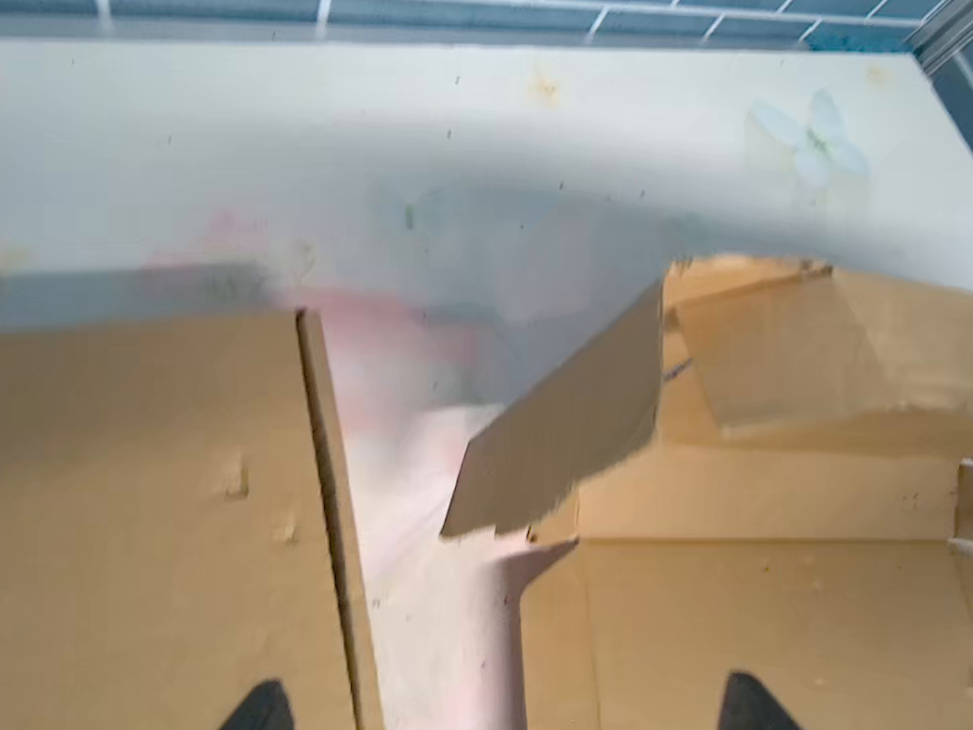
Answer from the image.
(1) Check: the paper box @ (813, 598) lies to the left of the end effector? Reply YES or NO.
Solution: NO.
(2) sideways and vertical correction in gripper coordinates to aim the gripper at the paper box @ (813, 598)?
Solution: The sideways and vertical offset from the gripper's axis to the paper box @ (813, 598) is 0.179 m to the right and 0.213 m down.
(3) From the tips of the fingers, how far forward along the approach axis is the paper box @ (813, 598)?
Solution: The paper box @ (813, 598) lies ahead of the gripper tips, along the gripper axis, by 0.208 m.
